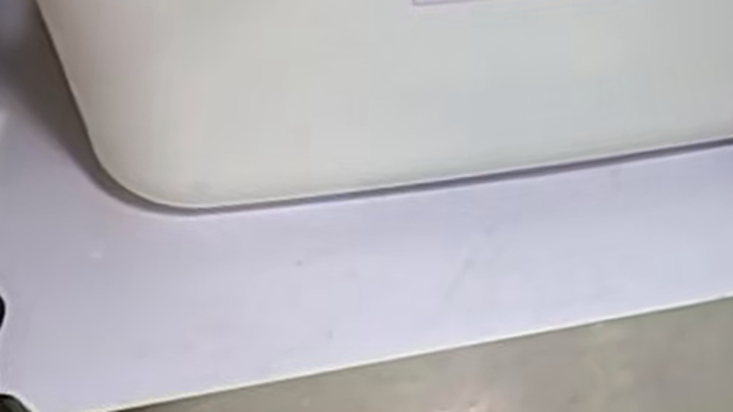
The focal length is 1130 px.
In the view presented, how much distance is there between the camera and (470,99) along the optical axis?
1.048 feet

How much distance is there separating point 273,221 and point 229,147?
3.0cm

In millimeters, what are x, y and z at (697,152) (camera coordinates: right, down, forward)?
(104, -17, 348)

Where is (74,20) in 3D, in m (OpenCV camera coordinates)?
(-0.078, -0.050, 0.318)

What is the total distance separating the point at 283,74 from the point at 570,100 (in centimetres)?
8.1

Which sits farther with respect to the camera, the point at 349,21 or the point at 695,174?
the point at 695,174

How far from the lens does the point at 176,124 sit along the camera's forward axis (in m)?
0.328

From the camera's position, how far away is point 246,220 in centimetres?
35.0

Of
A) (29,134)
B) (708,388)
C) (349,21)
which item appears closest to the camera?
(708,388)

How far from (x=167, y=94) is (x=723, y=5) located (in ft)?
0.513

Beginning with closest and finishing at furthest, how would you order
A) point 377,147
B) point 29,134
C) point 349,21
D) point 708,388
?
point 708,388
point 349,21
point 377,147
point 29,134

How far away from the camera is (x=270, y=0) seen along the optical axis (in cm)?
29.6

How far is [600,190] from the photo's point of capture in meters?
0.343

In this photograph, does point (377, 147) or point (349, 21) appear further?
point (377, 147)

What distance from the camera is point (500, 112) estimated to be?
0.323 metres

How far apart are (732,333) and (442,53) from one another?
107 mm

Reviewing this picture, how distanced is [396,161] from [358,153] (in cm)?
1.1

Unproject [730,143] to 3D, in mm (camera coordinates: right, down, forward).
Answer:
(115, -20, 347)

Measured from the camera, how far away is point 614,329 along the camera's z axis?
11.42 inches

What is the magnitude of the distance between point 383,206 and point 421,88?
0.046 m

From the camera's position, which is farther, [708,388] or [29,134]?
[29,134]

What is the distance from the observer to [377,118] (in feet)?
1.069

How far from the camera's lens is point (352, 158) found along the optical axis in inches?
13.15
